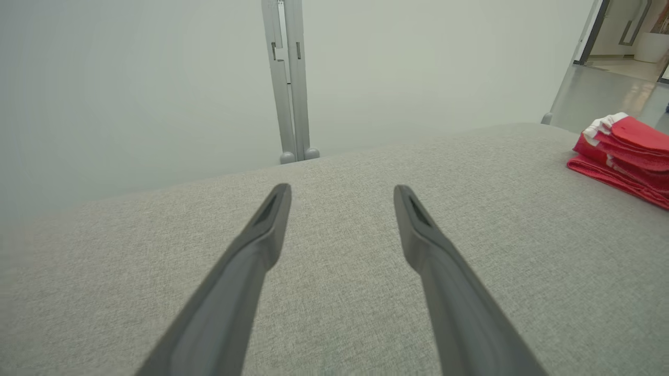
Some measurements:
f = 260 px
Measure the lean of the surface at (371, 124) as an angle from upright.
about 1°
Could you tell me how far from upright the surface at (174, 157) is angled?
about 1°
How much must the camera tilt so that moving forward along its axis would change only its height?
about 56°
